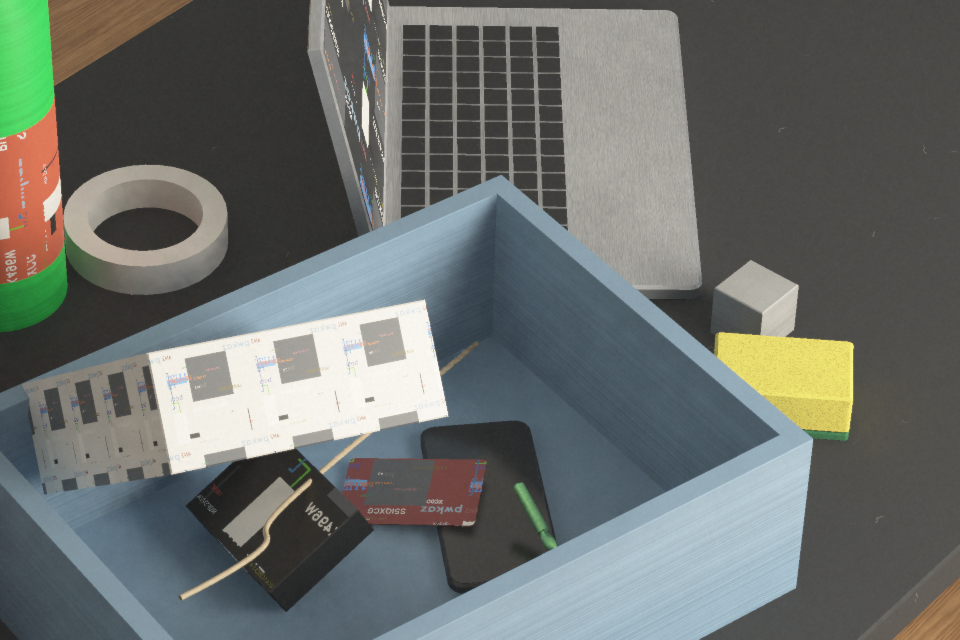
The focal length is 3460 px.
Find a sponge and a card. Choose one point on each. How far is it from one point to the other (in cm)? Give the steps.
Sponge: pixel (796, 378), depth ≈ 215.7 cm
Card: pixel (415, 490), depth ≈ 210.4 cm
Gap in the image plane ≈ 24.6 cm
Depth gap = 215.7 - 210.4 = 5.3 cm
Straight-line distance = √(gap in the image plane² + depth gap²) = √(24.6² + 5.3²) = 25.2 cm
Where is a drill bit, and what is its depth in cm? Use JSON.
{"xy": [534, 515], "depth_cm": 206.4}
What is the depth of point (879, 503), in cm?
212.4
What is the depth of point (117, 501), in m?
2.096
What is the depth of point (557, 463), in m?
2.140
